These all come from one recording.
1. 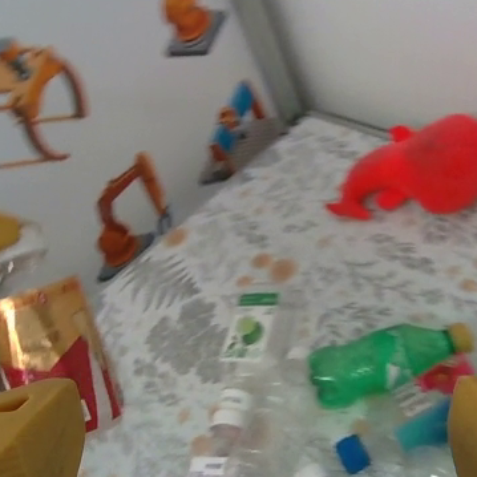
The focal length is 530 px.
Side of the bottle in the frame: right.
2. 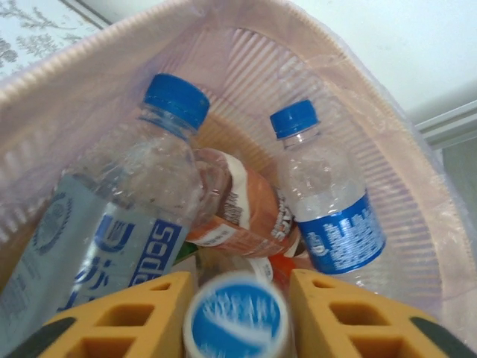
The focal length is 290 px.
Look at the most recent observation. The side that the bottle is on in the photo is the right.
